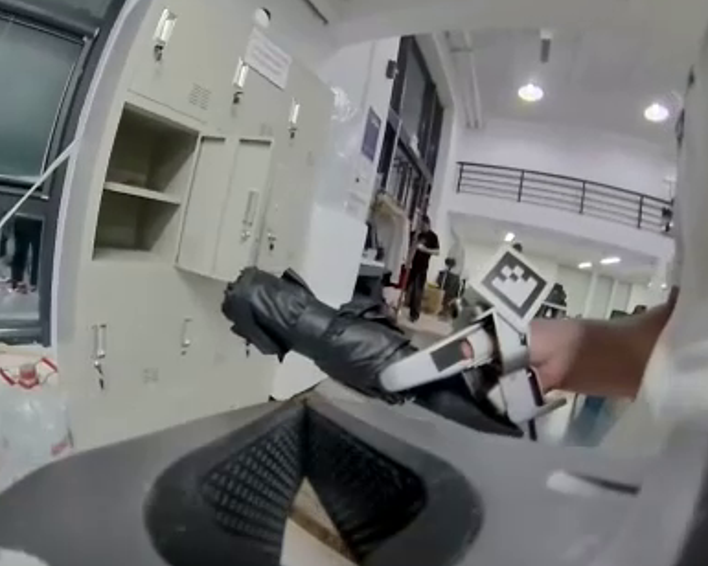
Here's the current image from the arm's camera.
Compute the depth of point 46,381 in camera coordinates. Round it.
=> About 0.55 m.
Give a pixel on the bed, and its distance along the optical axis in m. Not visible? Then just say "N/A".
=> N/A
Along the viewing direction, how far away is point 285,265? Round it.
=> About 1.15 m.
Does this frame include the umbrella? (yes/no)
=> Yes.
